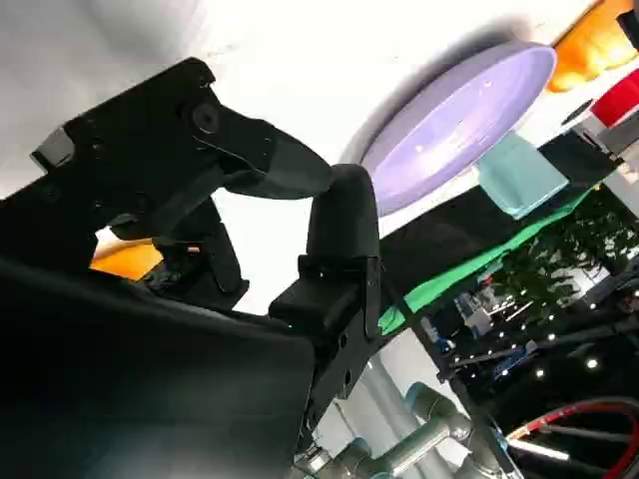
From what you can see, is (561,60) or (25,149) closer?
(25,149)

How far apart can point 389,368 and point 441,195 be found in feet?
4.683

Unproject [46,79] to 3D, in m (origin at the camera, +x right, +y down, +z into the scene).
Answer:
(-0.091, -0.054, 0.128)

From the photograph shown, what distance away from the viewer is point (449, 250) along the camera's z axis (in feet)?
3.180

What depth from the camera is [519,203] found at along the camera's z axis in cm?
47.7

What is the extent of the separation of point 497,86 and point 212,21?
0.270 m

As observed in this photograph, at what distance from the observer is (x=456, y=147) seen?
0.400 meters

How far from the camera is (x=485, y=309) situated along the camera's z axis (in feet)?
14.102

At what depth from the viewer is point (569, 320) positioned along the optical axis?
4243 mm

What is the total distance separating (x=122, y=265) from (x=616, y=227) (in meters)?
4.170

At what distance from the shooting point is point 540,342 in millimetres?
4354

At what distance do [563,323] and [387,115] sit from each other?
4880 millimetres

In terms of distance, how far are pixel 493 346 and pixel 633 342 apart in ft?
4.366

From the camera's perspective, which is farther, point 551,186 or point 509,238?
point 509,238

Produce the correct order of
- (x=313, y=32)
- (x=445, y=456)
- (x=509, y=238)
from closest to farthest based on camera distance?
(x=313, y=32) < (x=509, y=238) < (x=445, y=456)

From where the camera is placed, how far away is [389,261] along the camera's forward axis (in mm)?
972

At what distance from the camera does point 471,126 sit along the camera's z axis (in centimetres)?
37.4

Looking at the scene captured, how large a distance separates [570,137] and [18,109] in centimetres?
116.6

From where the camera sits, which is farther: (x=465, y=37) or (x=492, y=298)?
(x=492, y=298)

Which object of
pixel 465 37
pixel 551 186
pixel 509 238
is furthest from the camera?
pixel 509 238

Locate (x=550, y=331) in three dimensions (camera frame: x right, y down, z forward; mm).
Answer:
(2567, 987, 4316)

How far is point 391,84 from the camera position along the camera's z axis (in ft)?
0.816

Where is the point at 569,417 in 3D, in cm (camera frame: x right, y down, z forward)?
(275.6, 192.9, 427.0)
